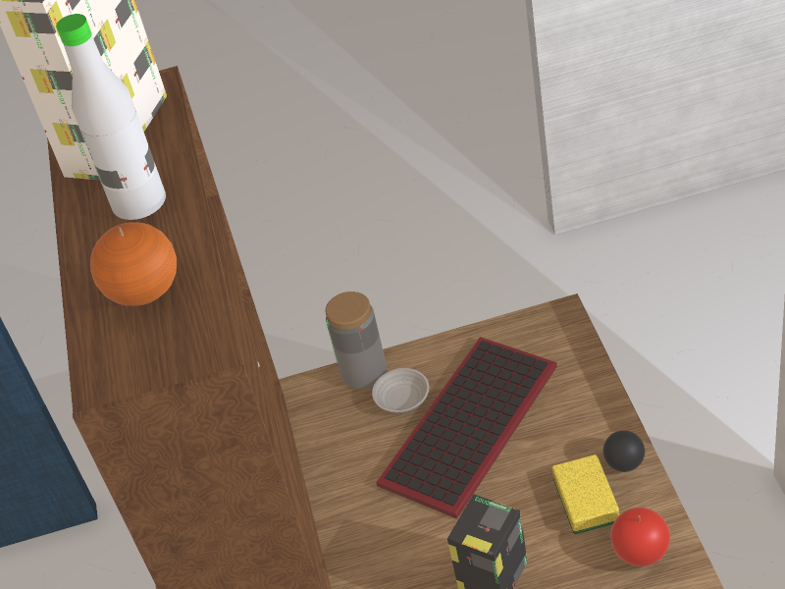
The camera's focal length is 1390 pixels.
Looking at this photo, what's the depth of the bottle at pixel (x=110, y=126) in centimetres?

139 cm

Camera-to-keyboard at pixel (x=466, y=427) range in centimetres?

198 cm

Estimate depth: pixel (x=676, y=480). Use centimetres.

266 cm

